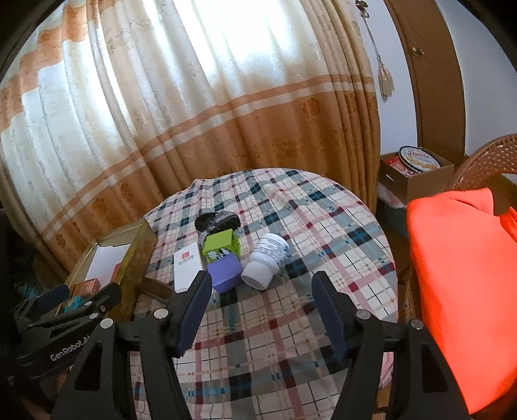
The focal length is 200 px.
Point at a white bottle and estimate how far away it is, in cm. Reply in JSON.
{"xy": [266, 258], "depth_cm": 19.7}
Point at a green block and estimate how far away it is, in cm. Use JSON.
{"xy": [219, 244], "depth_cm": 24.2}
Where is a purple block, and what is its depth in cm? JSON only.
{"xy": [225, 270], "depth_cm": 21.9}
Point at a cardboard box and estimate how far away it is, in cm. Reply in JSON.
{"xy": [424, 184], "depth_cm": 64.4}
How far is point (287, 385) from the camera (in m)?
0.11
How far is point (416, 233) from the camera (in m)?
0.31
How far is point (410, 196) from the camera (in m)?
0.68
